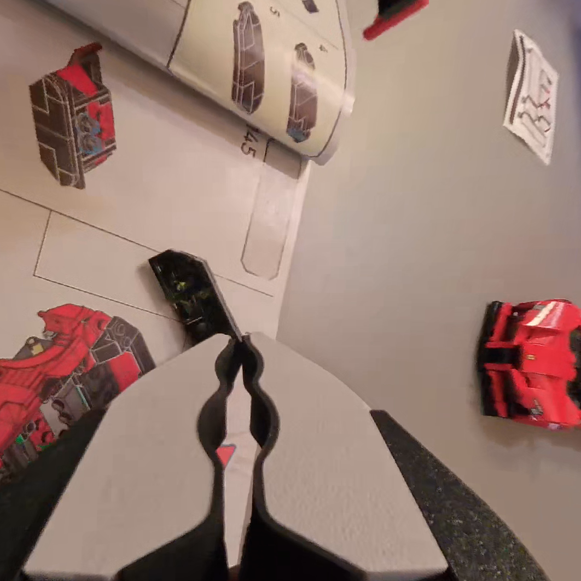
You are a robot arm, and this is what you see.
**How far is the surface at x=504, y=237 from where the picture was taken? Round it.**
The z-distance from the camera to the surface at x=504, y=237 is 0.28 m.

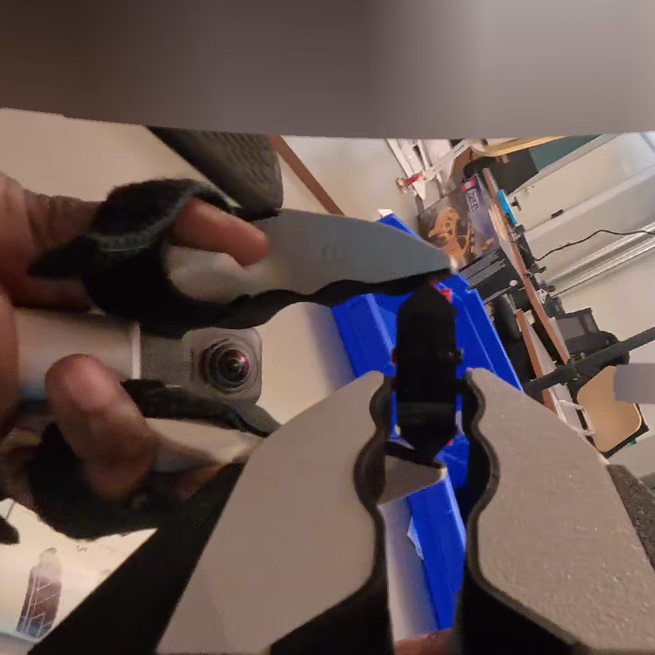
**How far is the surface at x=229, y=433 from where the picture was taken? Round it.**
The z-distance from the camera to the surface at x=229, y=433 is 0.14 m.

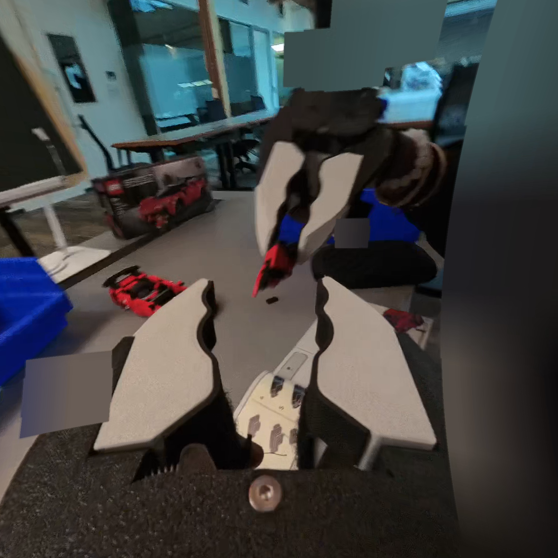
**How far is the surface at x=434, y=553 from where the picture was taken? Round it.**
The z-distance from the camera to the surface at x=434, y=553 is 0.04 m.

